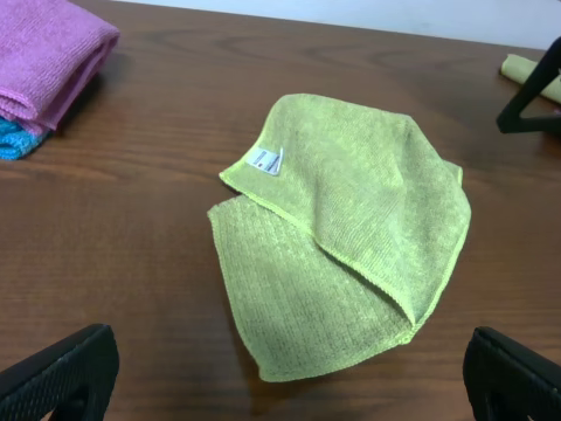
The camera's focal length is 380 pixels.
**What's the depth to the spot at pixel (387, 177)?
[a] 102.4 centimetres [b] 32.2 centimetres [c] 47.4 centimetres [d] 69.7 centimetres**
b

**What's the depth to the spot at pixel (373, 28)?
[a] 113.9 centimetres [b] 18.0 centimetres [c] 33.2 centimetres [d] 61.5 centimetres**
d

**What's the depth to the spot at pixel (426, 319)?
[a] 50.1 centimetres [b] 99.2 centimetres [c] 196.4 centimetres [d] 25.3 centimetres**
d

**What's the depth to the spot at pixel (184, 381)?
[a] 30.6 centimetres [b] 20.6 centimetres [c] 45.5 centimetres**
b

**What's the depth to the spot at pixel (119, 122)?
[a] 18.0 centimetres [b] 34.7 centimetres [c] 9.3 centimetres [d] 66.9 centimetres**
b

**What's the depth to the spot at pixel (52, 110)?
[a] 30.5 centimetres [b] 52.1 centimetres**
a

